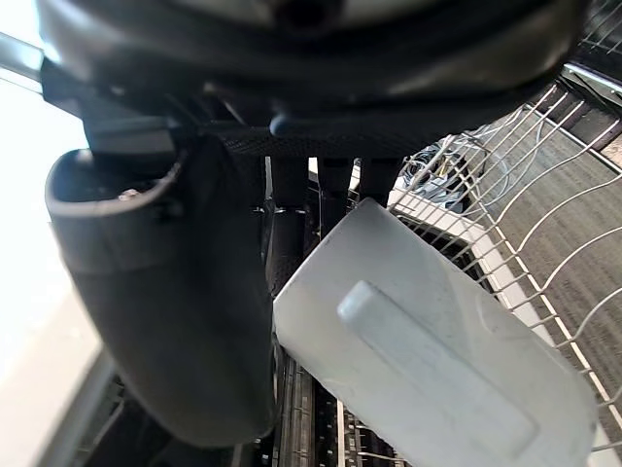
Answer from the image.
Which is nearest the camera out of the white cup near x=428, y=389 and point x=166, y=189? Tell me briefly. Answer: Point x=166, y=189, it seems.
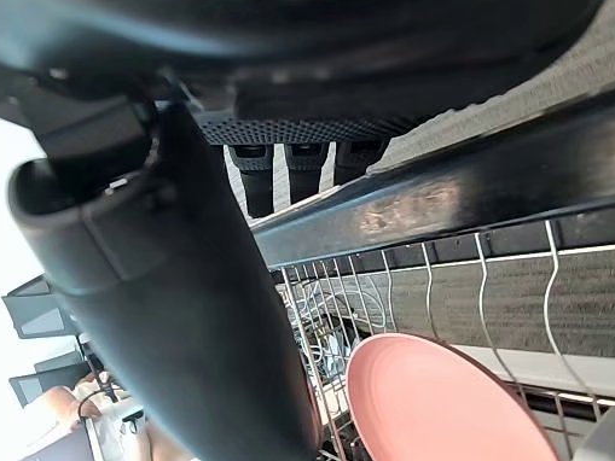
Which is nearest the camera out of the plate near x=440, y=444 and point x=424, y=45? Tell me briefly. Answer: Point x=424, y=45, it seems.
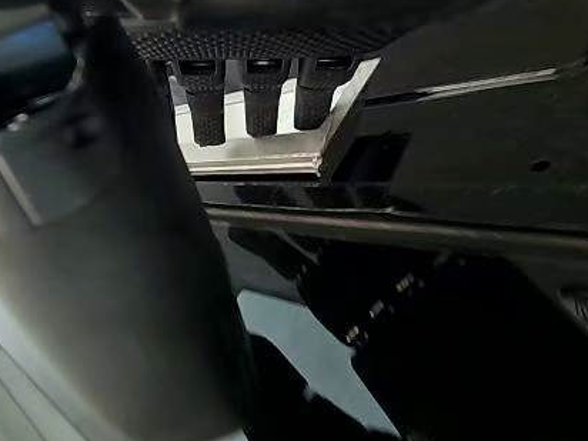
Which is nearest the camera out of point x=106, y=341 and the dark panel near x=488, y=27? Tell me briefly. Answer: Point x=106, y=341, it seems.
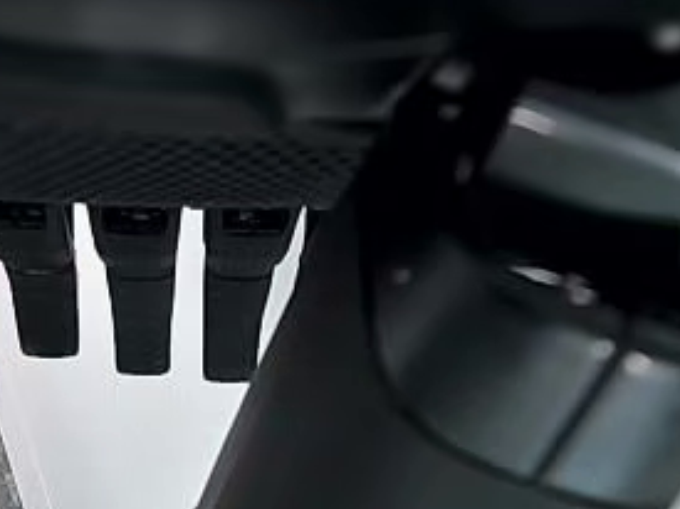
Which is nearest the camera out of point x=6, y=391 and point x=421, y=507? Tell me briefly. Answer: Point x=421, y=507, it seems.
